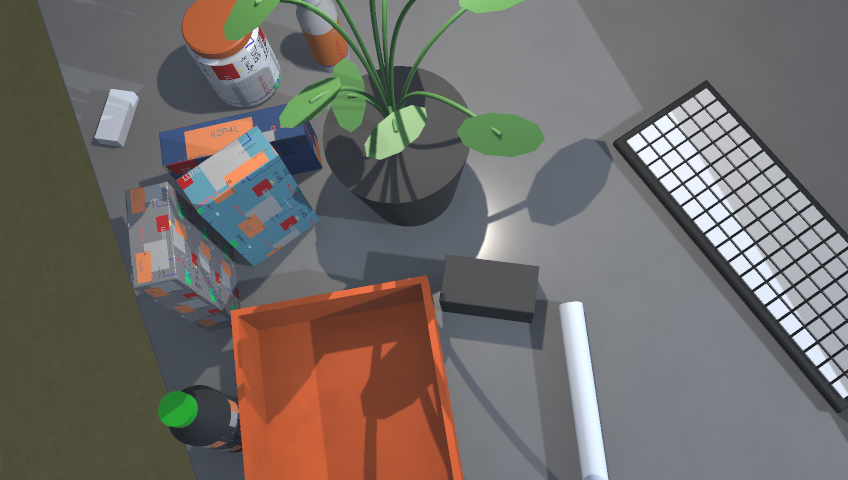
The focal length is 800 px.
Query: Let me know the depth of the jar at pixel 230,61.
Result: roughly 85.8 cm
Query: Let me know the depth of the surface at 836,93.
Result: roughly 89.8 cm
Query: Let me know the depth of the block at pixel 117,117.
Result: roughly 94.9 cm
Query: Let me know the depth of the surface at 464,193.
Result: roughly 89.9 cm
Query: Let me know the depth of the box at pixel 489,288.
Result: roughly 81.2 cm
